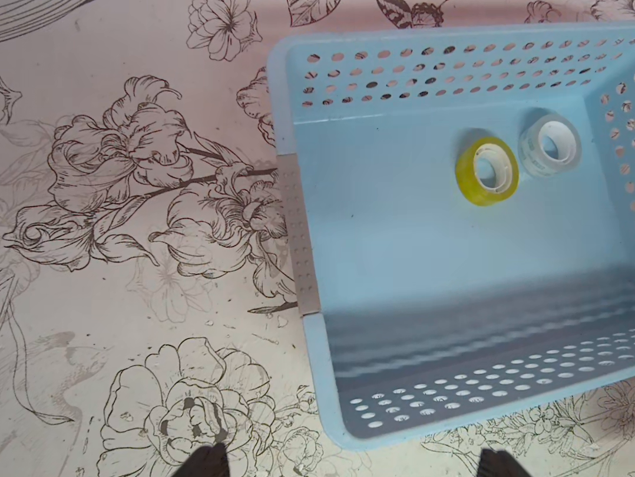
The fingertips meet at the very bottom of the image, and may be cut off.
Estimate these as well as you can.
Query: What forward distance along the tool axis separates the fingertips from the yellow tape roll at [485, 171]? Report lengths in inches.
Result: Something like 9.8in.
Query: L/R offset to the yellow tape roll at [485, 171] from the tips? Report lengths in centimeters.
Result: About 10.5cm right, I think.
